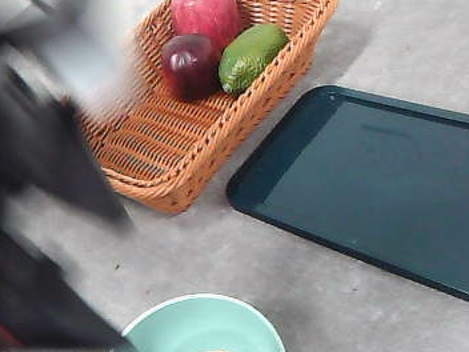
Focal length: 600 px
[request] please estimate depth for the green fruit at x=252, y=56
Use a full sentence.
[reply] Along the camera's viewing axis, the green fruit at x=252, y=56 is 54.8 centimetres out.
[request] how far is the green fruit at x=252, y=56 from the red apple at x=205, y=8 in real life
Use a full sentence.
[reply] The Euclidean distance from the red apple to the green fruit at x=252, y=56 measures 8.9 centimetres.
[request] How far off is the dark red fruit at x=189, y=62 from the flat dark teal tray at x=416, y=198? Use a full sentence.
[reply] The flat dark teal tray and the dark red fruit at x=189, y=62 sit about 24.1 centimetres from each other.
